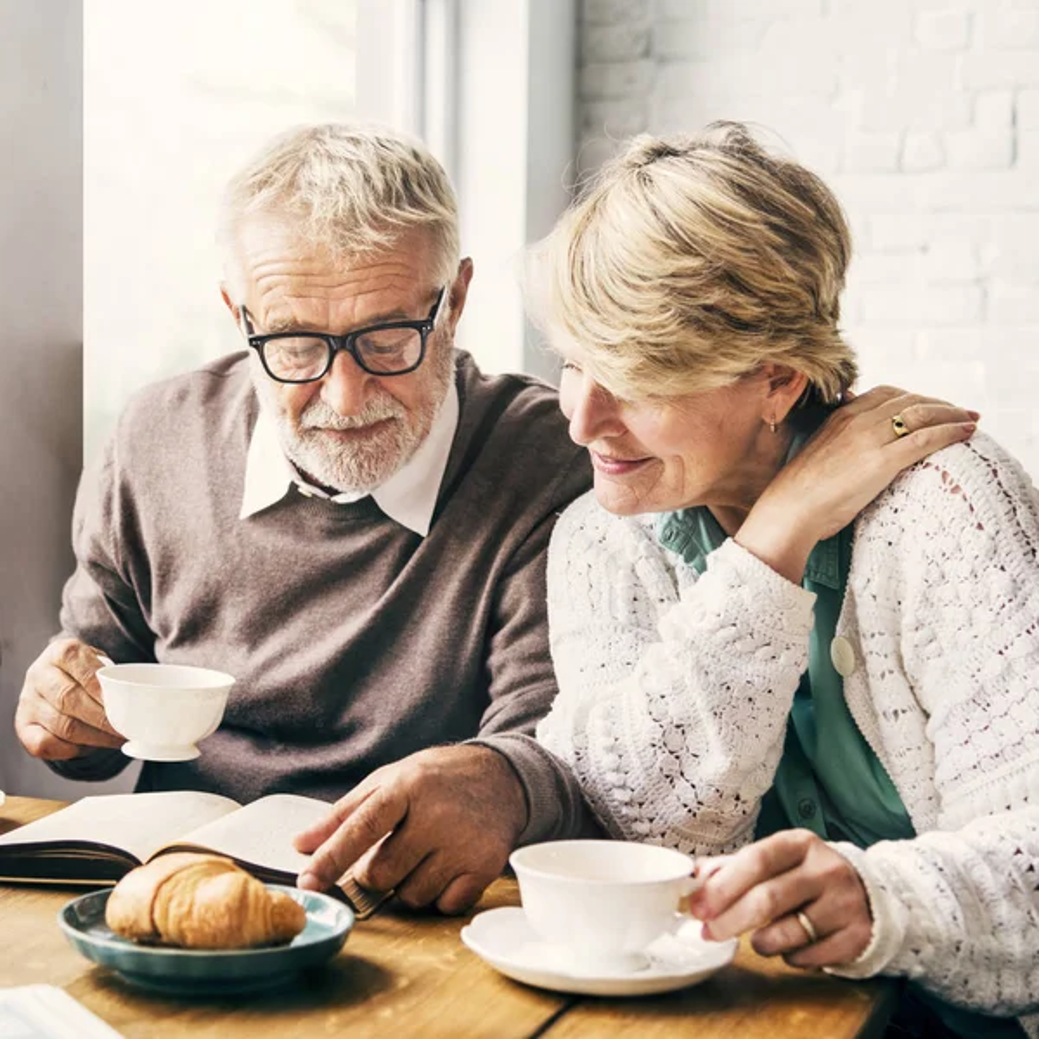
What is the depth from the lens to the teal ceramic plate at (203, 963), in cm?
104.6
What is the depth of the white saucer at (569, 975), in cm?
110.0
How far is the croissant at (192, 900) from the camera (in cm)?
106.8
